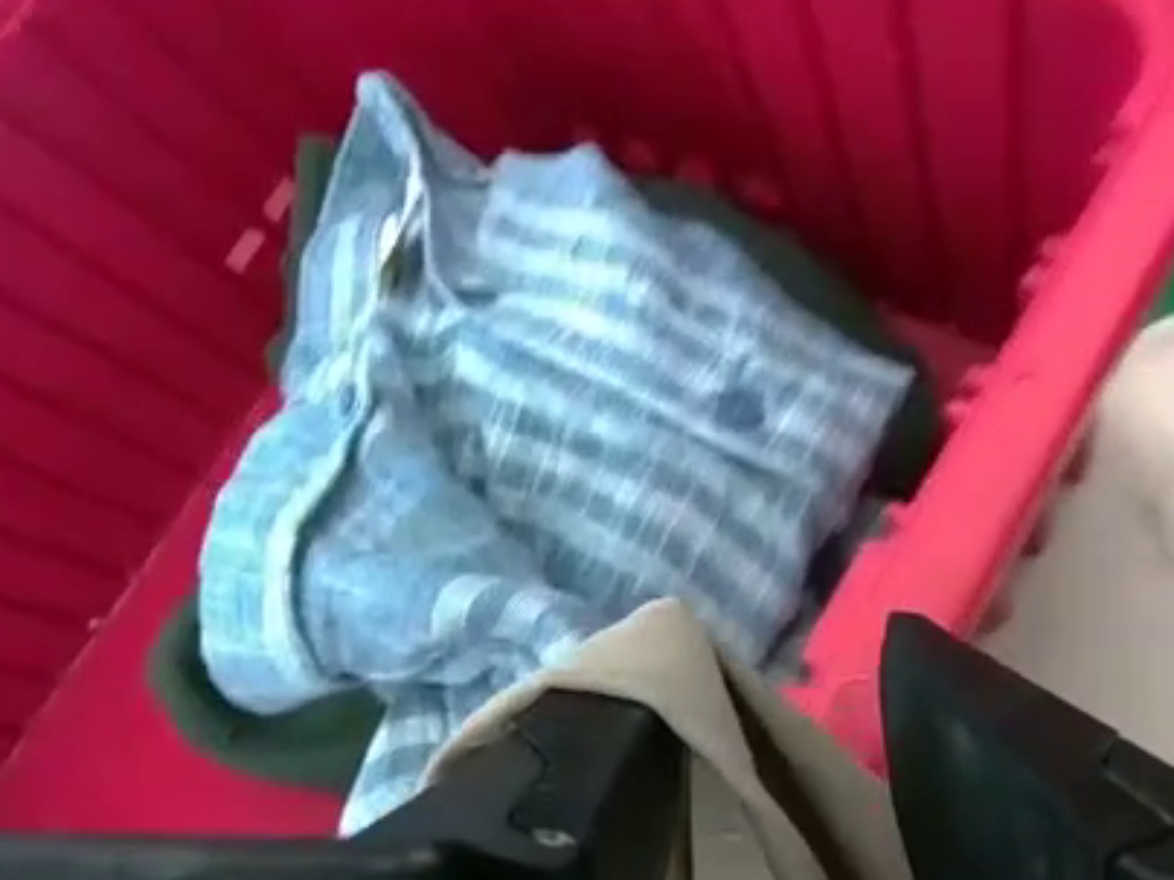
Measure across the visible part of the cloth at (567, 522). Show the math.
Actual size ~ 16.8 cm
Edges: (270, 419), (794, 601)
Apparent size = sqrt((794 - 270)**2 + (601 - 419)**2) = 555 px
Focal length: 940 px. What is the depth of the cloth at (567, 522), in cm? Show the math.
Depth = focal length * actual size / apparent size = 940 * 16.8 / 555 = 28.5 cm
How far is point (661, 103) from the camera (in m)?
0.370
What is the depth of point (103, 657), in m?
0.482
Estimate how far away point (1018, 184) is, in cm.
28.6
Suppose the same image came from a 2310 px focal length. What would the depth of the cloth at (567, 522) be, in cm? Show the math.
Depth = focal length * actual size / apparent size = 2310 * 16.8 / 555 = 69.9 cm
